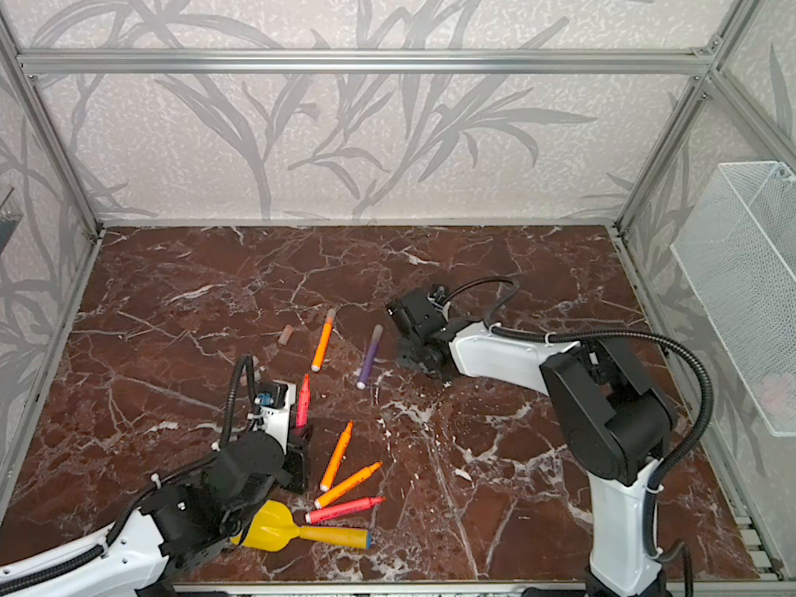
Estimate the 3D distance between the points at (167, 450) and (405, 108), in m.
0.748
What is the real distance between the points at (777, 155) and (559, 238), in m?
0.446
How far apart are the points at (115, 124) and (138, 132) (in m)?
0.045
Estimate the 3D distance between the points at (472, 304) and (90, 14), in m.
0.853
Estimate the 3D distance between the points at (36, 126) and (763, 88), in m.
1.245
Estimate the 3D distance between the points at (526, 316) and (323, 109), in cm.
55.8
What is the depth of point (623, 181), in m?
1.201
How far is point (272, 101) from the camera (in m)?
1.055
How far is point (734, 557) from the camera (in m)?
0.812
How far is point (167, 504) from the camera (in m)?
0.603
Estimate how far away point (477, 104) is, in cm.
106.2
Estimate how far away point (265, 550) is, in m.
0.812
